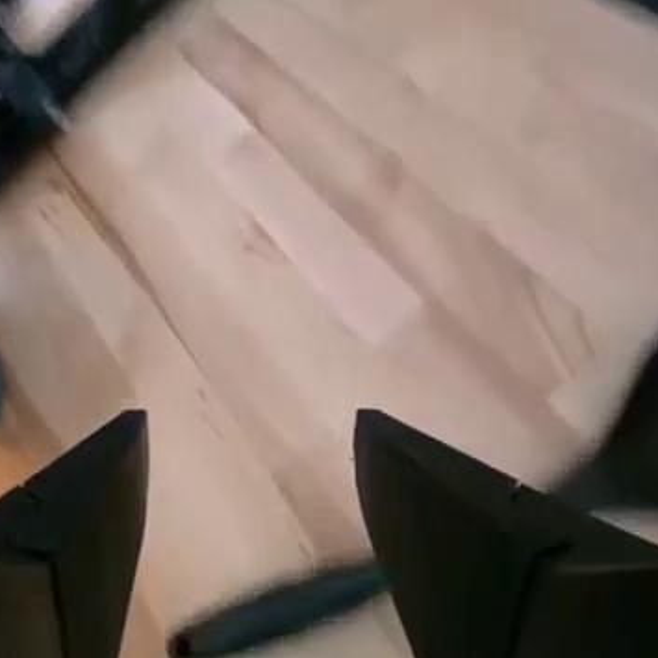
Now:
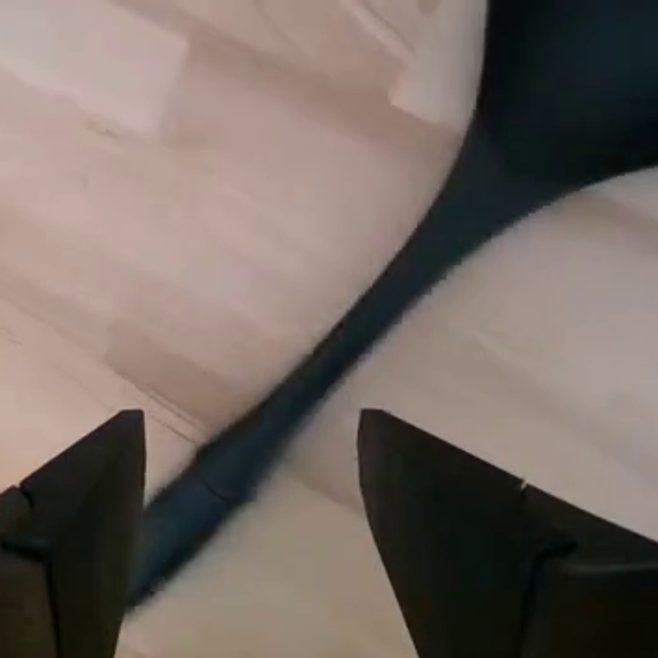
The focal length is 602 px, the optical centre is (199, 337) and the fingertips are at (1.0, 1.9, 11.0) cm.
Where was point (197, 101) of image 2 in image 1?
[415, 343]
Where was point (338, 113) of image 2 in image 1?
[508, 392]
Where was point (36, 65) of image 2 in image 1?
[317, 273]
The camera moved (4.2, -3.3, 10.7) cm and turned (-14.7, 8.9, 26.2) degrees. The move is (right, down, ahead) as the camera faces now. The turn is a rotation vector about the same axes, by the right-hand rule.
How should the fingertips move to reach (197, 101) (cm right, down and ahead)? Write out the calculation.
Same point in image 1: (415, 343)
Lens distortion: small
Corrected for the turn = (415, 343) rotated by (14.7, -8.9, -26.2) degrees = (270, 116)
Disparity in x = 270 − 197 = 73 px
Pixels from centre = 270 − 199 = 71 px
Depth = (focal length × move right − pixels from centre × move ahead) ÷ disparity = (602 × 4.2 − 71 × 10.7) ÷ 73 = (2528.4 − 759.7) ÷ 73 = 1768.7 ÷ 73 = 24.2 cm
Right of the camera = (x − centre x) × depth ÷ focal length = (197 − 199) × 24.2 ÷ 602 = -0.1 cm
Down from the camera = (y − centre y) × depth ÷ focal length = (101 − 337) × 24.2 ÷ 602 = -9.5 cm
From the fingertips = (right, down, depth) − fingertips = (-0.1, -9.5, 24.2) − (1.0, 1.9, 11.0) = (-1.1, -11.4, 13.2) cm
If I closed now, would that point be between the fingertips? no
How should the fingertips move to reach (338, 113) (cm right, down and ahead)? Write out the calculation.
Same point in image 1: (508, 392)
Lens distortion: small, but the point shifts too little to triangulate reliably
Estimated depth ≈ 21.6 cm
Right of the camera = (x − centre x) × depth ÷ focal length = (338 − 199) × 21.6 ÷ 602 = 5.0 cm
Down from the camera = (y − centre y) × depth ÷ focal length = (113 − 337) × 21.6 ÷ 602 = -8.0 cm
From the fingertips = (right, down, depth) − fingertips = (5.0, -8.0, 21.6) − (1.0, 1.9, 11.0) = (4.0, -9.9, 10.6) cm
If I closed now, would that point be between the fingertips? no
